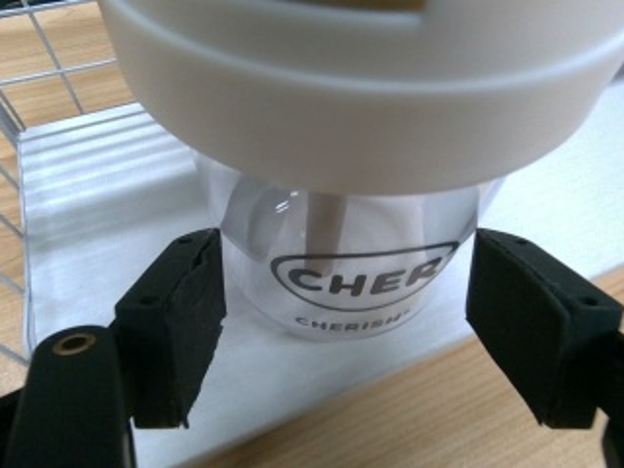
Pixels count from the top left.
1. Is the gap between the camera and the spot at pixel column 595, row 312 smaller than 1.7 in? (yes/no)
no
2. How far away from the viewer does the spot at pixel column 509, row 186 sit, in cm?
17.0 cm
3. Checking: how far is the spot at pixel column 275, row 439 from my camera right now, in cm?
13.2 cm
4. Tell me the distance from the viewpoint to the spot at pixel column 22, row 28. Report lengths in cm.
24.7 cm
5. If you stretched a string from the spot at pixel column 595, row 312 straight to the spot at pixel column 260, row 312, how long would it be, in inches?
3.7 in
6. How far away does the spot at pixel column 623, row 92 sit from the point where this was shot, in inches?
8.1 in
